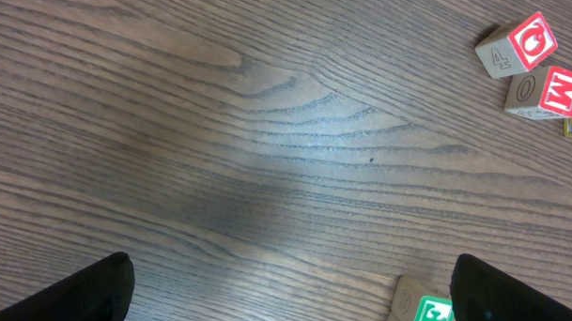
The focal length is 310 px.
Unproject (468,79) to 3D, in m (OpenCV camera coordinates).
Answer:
(0.141, -0.063, 0.234)

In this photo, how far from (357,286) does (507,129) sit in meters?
0.175

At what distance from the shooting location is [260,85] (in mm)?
211

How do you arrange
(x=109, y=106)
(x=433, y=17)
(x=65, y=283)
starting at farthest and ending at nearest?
(x=433, y=17)
(x=109, y=106)
(x=65, y=283)

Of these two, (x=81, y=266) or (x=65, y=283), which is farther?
(x=81, y=266)

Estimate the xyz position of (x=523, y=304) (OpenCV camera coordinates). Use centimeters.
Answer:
(5.2, 3.2, 6.5)

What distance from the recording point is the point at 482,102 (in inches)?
9.35

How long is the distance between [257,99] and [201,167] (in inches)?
2.40

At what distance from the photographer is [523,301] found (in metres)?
0.065

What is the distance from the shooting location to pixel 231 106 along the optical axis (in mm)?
209

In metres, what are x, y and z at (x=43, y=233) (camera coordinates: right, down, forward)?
(-0.159, 0.048, 0.198)

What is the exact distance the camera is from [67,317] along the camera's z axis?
0.219 ft

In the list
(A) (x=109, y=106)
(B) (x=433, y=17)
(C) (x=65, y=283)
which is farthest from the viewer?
(B) (x=433, y=17)

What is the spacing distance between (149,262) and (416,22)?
25.8 cm

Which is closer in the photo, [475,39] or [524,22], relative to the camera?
[524,22]

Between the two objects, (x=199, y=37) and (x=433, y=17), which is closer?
(x=199, y=37)

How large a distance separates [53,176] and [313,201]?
0.570ft

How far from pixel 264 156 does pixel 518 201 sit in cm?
21.6

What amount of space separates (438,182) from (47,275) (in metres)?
0.287

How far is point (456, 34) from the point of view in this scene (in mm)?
229

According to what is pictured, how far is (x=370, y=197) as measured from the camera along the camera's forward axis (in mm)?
230

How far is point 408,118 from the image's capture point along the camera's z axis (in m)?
0.229

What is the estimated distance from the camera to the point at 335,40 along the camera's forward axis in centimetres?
21.6
